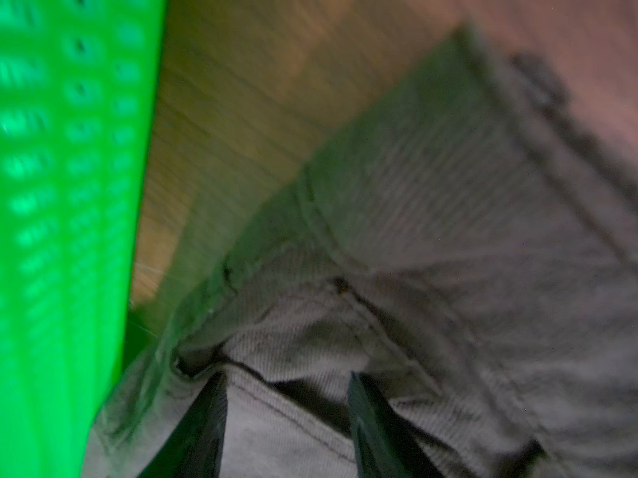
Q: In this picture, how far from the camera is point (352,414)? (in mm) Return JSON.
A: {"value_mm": 99}
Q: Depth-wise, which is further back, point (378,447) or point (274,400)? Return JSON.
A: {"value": "point (274,400)"}
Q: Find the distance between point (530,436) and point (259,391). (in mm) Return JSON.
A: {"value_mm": 87}
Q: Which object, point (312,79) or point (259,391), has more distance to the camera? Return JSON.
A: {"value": "point (259,391)"}
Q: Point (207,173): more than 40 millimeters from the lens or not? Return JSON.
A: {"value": true}
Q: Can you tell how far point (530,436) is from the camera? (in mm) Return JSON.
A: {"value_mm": 89}
